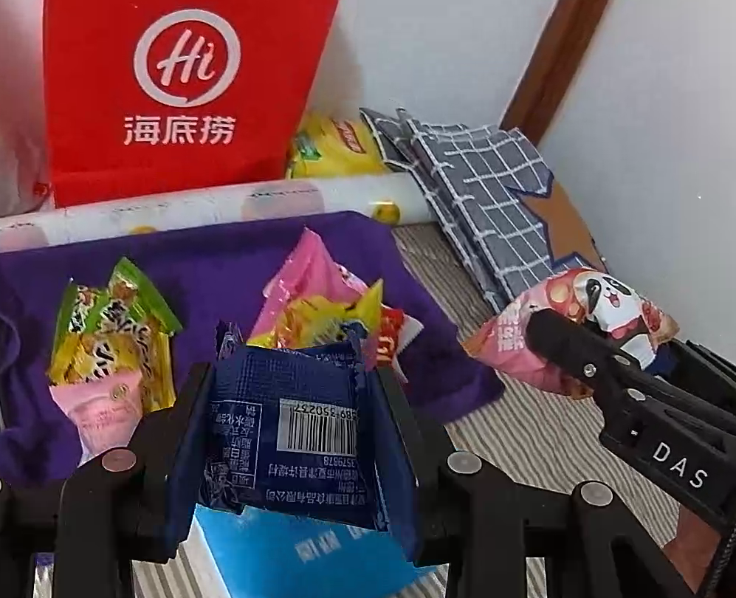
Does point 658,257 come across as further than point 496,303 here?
Yes

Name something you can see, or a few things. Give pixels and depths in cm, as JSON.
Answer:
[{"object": "pink packet", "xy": [99, 406], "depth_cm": 20.9}, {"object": "rolled printed sheet", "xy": [104, 230], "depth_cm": 29.8}, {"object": "purple cloth", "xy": [209, 259], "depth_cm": 35.7}, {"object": "red paper bag", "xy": [185, 52], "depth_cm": 28.5}, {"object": "dark blue snack packet", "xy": [283, 421], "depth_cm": 9.9}, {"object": "light blue box", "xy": [305, 576], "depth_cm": 18.3}]

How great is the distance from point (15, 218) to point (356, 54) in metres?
0.42

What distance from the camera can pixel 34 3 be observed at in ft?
0.84

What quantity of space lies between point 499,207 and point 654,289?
30.5 centimetres

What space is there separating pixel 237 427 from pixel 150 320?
0.714 ft

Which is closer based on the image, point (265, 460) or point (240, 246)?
point (265, 460)

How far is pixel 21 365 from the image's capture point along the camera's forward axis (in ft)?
0.76

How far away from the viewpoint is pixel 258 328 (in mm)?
310

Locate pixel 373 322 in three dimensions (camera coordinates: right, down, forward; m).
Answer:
(0.004, 0.015, 0.300)

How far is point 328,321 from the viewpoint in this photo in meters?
0.28

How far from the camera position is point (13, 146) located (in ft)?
0.93

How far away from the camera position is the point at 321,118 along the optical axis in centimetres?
51.0

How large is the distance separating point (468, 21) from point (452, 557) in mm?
640

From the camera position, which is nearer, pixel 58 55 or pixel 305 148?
pixel 58 55

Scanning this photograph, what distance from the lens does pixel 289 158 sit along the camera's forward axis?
44.4cm

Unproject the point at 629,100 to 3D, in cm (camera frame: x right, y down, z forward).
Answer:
(41.1, -28.1, 56.0)

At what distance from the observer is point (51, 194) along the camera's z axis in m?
0.35
